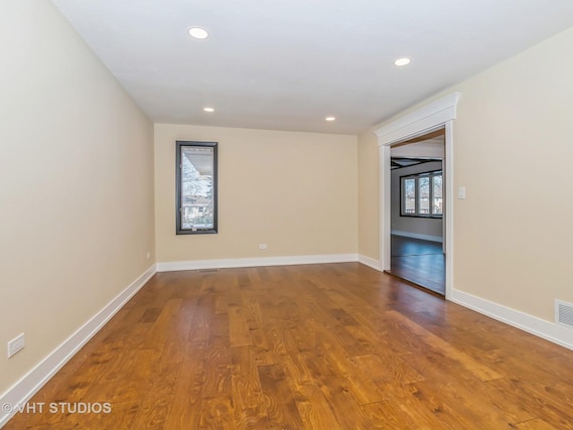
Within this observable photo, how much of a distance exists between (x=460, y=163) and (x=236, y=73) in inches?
104

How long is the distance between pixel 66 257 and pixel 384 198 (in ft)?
14.0

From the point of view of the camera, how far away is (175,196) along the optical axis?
4.83m

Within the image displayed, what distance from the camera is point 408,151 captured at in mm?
6630

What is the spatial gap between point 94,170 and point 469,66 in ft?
12.0

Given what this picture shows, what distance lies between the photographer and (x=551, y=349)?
213cm

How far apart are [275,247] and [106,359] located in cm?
340

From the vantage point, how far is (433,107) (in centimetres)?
346

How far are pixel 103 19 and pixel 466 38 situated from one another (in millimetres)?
2810

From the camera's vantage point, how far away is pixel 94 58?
2478mm

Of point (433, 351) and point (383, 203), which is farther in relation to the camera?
point (383, 203)

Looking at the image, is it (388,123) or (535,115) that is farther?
(388,123)

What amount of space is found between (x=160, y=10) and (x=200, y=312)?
8.61 ft

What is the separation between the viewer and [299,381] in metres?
1.76

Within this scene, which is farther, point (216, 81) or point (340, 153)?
point (340, 153)

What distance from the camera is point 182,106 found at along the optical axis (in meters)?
3.85

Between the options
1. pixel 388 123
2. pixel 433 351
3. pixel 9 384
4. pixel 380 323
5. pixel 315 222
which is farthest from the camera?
pixel 315 222

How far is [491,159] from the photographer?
9.11 ft

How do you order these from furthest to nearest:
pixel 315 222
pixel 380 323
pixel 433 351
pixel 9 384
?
1. pixel 315 222
2. pixel 380 323
3. pixel 433 351
4. pixel 9 384

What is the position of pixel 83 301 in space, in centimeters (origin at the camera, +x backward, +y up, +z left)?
(-228, -70, 164)

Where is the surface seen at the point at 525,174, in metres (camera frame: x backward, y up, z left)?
(-2.48, 0.36, -2.14)

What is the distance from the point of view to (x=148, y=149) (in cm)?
437

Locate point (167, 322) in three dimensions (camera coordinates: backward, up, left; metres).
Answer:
(-2.69, -1.03, 1.13)
